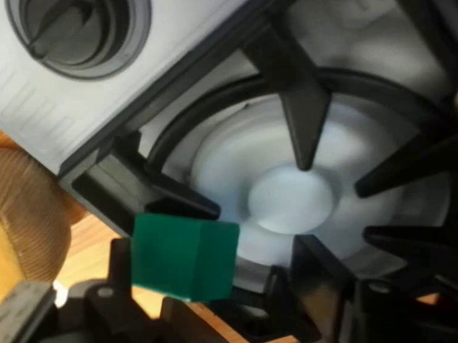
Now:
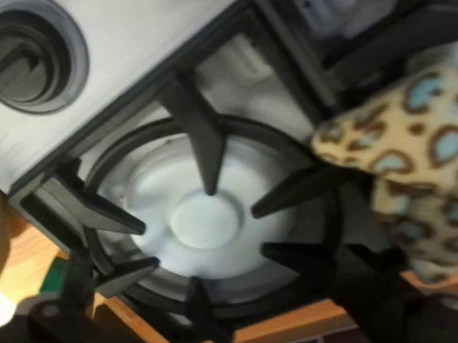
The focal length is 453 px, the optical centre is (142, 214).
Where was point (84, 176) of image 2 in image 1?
[146, 151]
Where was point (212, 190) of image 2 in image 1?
[308, 163]
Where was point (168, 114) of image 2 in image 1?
[254, 69]
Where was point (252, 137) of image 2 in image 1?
[362, 94]
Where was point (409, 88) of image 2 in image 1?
out of view
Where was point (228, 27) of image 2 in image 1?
out of view
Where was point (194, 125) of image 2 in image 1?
[286, 81]
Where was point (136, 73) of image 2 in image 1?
[208, 22]
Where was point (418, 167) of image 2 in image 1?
out of view
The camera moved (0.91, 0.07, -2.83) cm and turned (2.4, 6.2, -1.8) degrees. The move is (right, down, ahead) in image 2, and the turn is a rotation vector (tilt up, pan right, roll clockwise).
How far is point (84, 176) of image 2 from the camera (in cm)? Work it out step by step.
In image 1: (146, 151)
Lens distortion: small
Corrected for the turn = (146, 151) rotated by (-2.4, -6.2, 1.8) degrees = (99, 169)
Disparity in x = 99 - 84 = 15 px
Pixels from centre = 99 - 142 = -43 px
Depth = (focal length * move right - pixels from centre * move ahead) / disparity = (453 * 0.91 - (-43) * (-2.83)) / 15 = (412.23 - 121.69) / 15 = 290.54 / 15 = 19.4 cm
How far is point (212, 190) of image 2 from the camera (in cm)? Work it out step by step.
In image 1: (308, 163)
Lens distortion: small
Corrected for the turn = (308, 163) rotated by (-2.4, -6.2, 1.8) degrees = (255, 188)
Disparity in x = 255 - 212 = 43 px
Pixels from centre = 255 - 142 = 113 px
Depth = (focal length * move right - pixels from centre * move ahead) / disparity = (453 * 0.91 - 113 * (-2.83)) / 43 = (412.23 - (-319.79)) / 43 = 732.02 / 43 = 17.0 cm
